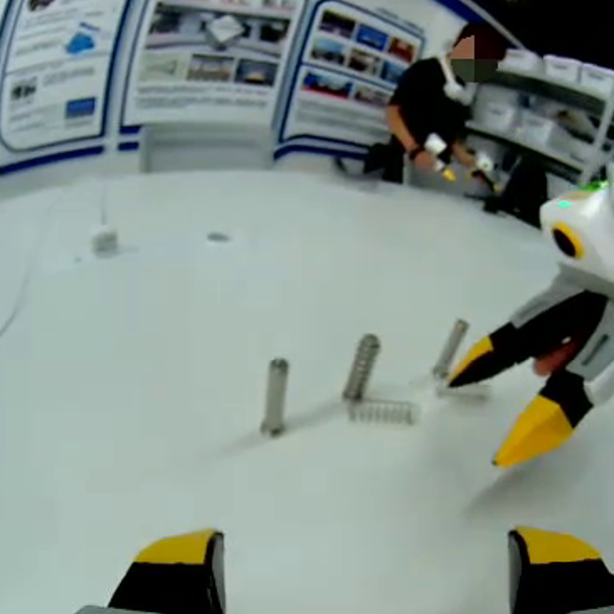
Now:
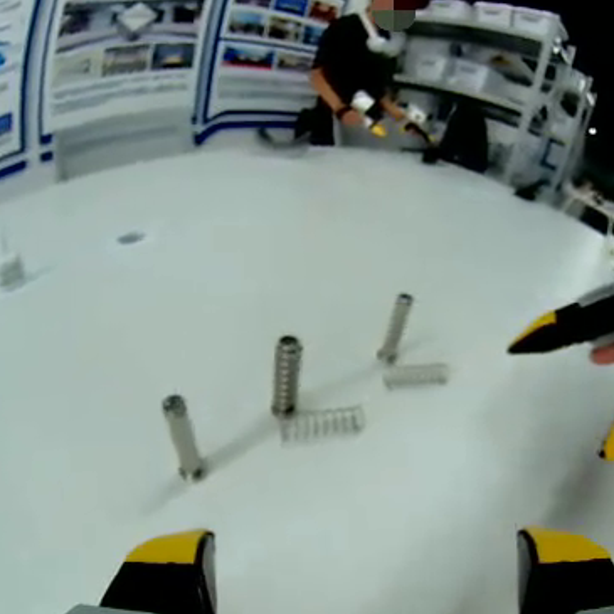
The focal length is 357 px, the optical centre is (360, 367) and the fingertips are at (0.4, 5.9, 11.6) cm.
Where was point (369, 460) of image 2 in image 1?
[419, 446]
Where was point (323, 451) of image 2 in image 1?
[381, 436]
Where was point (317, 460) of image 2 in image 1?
[376, 438]
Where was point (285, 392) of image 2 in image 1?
[358, 380]
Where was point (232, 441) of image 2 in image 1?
[306, 413]
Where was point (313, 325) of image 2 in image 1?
[381, 335]
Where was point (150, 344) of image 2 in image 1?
[236, 327]
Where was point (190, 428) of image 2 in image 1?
[285, 388]
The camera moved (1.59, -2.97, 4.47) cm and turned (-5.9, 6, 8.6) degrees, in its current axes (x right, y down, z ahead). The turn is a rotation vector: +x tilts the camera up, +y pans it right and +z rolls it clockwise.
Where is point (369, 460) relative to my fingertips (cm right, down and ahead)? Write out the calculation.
Same point in image 1: (419, 446)
Lens distortion: small
With the camera's turn undone = (419, 446) rotated by (5.9, -6, -8.6) degrees = (389, 401)
Shift in y = 401 - 460 = -59 px
Pixels from centre = 401 - 367 = 34 px
Depth = (focal length * move down - pixels from centre * move ahead) / shift = (357 * (-2.97) - 34 * 4.47) / (-59) = (-1060.29 - 151.98) / (-59) = -1212.27 / (-59) = 20.5 cm
Right of the camera = (x - centre x) * depth / focal length = (369 - 360) * 20.5 / 357 = 0.5 cm
Down from the camera = (y - centre y) * depth / focal length = (460 - 367) * 20.5 / 357 = 5.3 cm
From the fingertips = (right, down, depth) - fingertips = (0.5, 5.3, 20.5) - (0.4, 5.9, 11.6) = (0.1, -0.6, 8.9) cm
Between the fingers? no
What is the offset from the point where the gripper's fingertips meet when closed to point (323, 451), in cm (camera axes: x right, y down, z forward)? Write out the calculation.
Same point in image 1: (381, 436)
Lens distortion: small
With the camera's turn undone = (381, 436) rotated by (5.9, -6, -8.6) degrees = (351, 397)
Shift in y = 397 - 451 = -54 px
Pixels from centre = 397 - 367 = 30 px
Depth = (focal length * move down - pixels from centre * move ahead) / shift = (357 * (-2.97) - 30 * 4.47) / (-54) = (-1060.29 - 134.1) / (-54) = -1194.39 / (-54) = 22.1 cm
Right of the camera = (x - centre x) * depth / focal length = (323 - 360) * 22.1 / 357 = -2.3 cm
Down from the camera = (y - centre y) * depth / focal length = (451 - 367) * 22.1 / 357 = 5.2 cm
From the fingertips = (right, down, depth) - fingertips = (-2.3, 5.2, 22.1) - (0.4, 5.9, 11.6) = (-2.7, -0.7, 10.5) cm
Between the fingers? no
